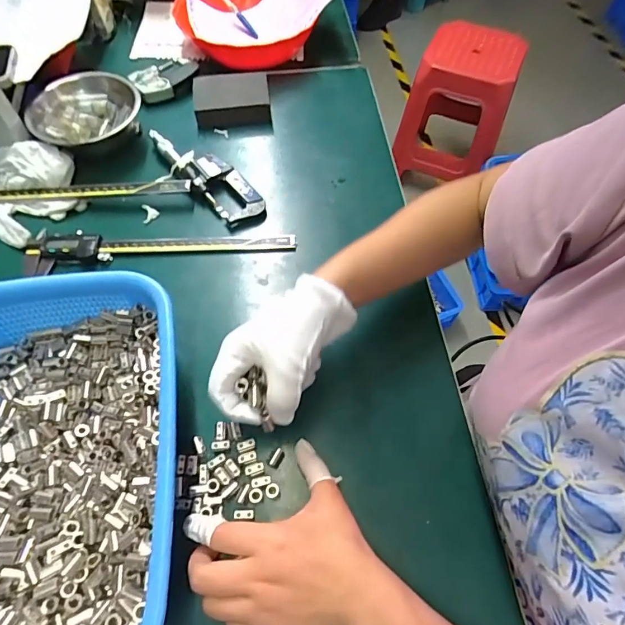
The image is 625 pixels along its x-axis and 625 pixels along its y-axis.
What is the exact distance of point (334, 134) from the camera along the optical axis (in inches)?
21.60

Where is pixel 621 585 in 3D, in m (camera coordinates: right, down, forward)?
(0.149, 0.131, 0.204)

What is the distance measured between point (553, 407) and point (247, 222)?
1.166 ft

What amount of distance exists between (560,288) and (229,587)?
0.900ft

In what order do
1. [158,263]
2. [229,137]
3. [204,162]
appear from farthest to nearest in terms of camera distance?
[229,137] > [204,162] > [158,263]

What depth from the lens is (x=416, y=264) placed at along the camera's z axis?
0.367 meters

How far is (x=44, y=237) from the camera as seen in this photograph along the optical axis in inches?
18.28

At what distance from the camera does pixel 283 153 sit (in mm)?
542

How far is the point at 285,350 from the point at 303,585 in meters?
0.151

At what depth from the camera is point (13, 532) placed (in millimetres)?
303

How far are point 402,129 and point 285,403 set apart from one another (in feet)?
4.562

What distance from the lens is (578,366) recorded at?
22.2 centimetres

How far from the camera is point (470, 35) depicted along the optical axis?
143.3 cm

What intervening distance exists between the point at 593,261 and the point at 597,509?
12.6 cm

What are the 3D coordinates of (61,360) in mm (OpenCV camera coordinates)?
(-221, 43, 377)

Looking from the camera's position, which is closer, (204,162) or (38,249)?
(38,249)

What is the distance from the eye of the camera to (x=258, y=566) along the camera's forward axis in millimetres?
273

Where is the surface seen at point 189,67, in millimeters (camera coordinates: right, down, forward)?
(-173, -346, 604)

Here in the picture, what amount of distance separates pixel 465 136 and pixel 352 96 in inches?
59.26

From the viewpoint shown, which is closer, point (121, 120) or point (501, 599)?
point (501, 599)

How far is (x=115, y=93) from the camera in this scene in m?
0.548

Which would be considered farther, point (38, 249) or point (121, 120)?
point (121, 120)

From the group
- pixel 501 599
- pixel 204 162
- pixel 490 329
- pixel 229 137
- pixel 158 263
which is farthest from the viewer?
pixel 490 329
